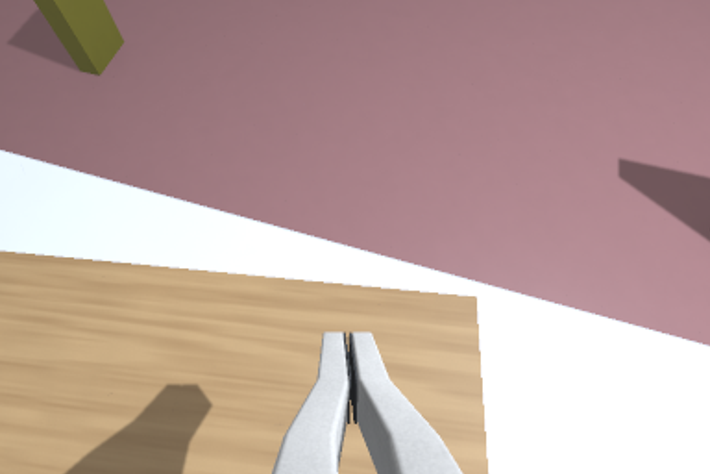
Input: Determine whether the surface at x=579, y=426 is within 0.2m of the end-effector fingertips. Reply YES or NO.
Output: YES.
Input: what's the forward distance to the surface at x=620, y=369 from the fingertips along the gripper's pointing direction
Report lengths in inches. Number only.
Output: 2.5
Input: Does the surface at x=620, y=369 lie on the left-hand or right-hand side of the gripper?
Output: right
